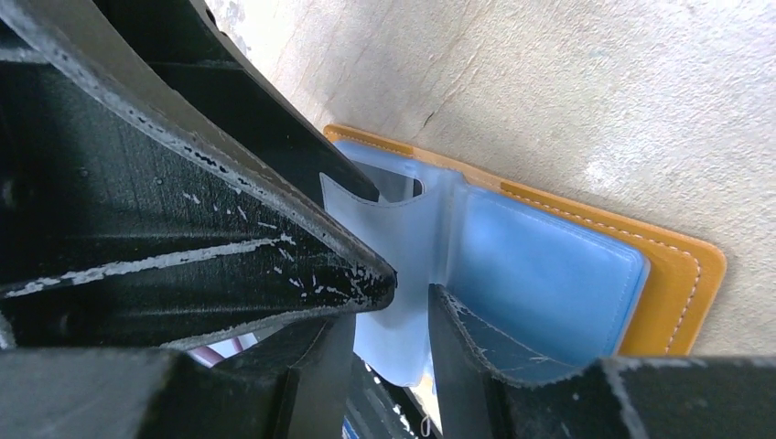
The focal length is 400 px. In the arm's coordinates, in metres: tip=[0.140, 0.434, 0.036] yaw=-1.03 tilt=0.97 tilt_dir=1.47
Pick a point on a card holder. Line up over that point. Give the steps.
Card holder: at (548, 278)
Where the gripper would land: (435, 277)
Offset right in the image ~ 0.054 m
Offset up in the image ~ 0.021 m
Image right, in the arm's axes = (cos(yaw), sin(yaw)) = (cos(-1.03), sin(-1.03)) = (0.515, -0.857)
Image up, in the arm's axes = (-sin(yaw), cos(yaw)) = (0.857, 0.515)
Move = offset right * image right + offset up * image up = 0.054 * (0.515, -0.857) + 0.021 * (0.857, 0.515) = (0.046, -0.035) m
Target = tip + move = (0.140, 0.434) + (0.046, -0.035) = (0.186, 0.399) m
Distance to move = sqrt(0.046**2 + (-0.035)**2) = 0.058 m
Lined up already (within 0.02 m)? 0.058 >= 0.02, so no
